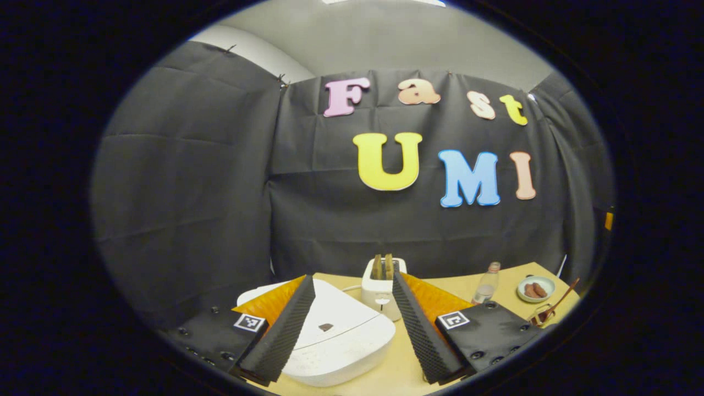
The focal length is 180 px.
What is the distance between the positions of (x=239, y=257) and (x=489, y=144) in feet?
5.162

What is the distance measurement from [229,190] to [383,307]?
914mm

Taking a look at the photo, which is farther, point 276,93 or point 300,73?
point 300,73

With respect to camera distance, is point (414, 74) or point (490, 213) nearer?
point (490, 213)

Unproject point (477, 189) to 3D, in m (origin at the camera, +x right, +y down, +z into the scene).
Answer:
(0.658, -0.057, 0.748)

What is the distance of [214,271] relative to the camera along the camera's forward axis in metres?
0.604

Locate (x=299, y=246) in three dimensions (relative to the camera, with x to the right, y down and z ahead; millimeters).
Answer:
(-307, 316, 956)

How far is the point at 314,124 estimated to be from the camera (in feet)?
3.290

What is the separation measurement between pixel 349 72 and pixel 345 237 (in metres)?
1.301

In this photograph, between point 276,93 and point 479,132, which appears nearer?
point 479,132

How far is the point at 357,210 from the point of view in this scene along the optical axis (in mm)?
889

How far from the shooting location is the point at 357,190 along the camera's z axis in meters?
0.890

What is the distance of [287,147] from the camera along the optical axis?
1035mm

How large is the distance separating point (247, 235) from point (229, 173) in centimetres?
40.5

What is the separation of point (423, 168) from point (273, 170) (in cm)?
90.2

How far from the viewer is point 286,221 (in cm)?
98.3

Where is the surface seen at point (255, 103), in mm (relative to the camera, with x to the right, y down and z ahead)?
(-640, -721, 866)

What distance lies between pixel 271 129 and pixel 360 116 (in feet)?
2.052

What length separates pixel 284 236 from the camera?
983 mm

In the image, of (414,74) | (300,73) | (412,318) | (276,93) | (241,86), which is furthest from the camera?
(300,73)

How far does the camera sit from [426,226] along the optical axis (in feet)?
2.659

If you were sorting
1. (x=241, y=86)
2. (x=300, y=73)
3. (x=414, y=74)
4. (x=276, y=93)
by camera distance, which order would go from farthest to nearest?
(x=300, y=73)
(x=276, y=93)
(x=414, y=74)
(x=241, y=86)

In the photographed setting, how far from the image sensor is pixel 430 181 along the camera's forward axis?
0.808 m
